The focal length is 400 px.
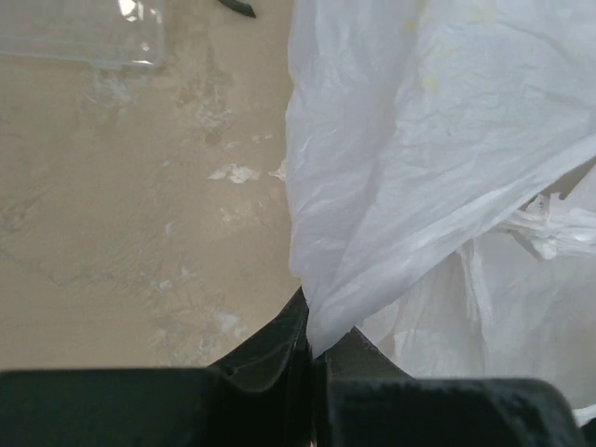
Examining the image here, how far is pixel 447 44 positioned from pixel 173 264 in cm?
26.7

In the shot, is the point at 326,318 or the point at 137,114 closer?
the point at 326,318

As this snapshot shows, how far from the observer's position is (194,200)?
33.0 centimetres

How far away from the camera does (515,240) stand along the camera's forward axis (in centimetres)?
30.2

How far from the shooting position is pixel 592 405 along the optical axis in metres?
0.306

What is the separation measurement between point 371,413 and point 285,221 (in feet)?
0.954

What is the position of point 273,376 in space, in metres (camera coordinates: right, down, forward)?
(-0.004, 0.027, 0.072)

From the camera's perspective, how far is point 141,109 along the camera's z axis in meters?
0.329

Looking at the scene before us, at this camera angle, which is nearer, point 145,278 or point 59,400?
point 59,400

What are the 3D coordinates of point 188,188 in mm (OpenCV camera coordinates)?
(-86, -28, 330)

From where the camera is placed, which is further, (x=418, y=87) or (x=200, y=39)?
(x=200, y=39)

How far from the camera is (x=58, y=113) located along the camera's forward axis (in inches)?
13.34

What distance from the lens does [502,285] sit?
30.5 centimetres

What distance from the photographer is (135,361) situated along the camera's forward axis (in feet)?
1.156

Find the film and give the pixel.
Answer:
(461, 141)

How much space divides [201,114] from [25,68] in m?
0.145

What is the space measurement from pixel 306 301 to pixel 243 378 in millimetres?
56

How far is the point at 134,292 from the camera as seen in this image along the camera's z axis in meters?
0.346
